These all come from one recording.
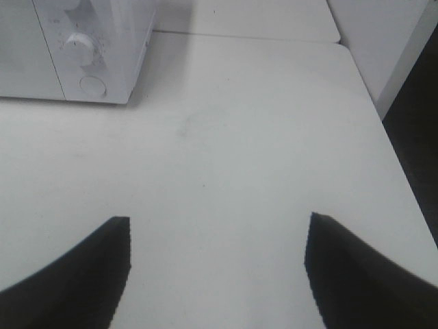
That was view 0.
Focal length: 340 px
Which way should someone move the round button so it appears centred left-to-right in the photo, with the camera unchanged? right
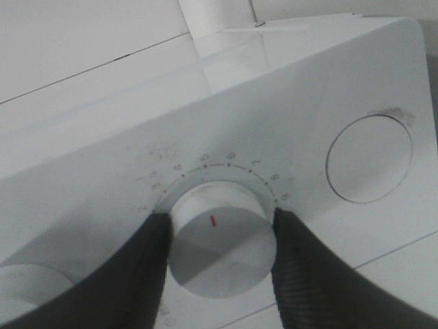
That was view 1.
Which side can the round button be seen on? right
